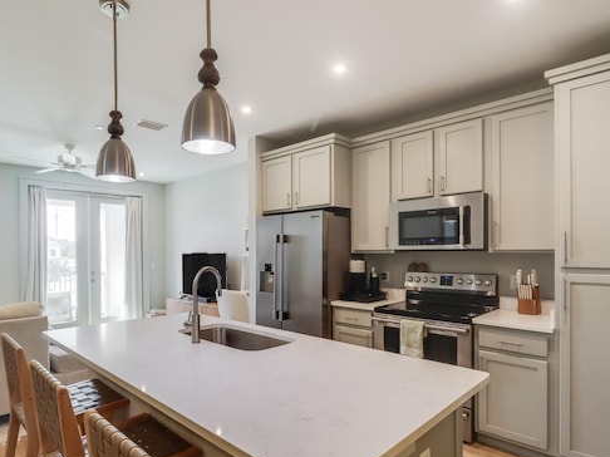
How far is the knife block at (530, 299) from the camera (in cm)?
267.8
